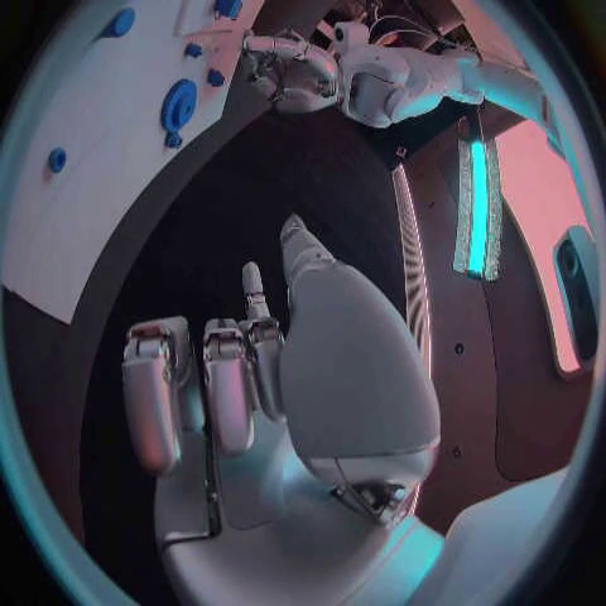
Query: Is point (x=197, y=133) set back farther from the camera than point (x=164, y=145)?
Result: Yes
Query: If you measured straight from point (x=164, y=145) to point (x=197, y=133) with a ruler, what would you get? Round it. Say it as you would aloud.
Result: Nine centimetres
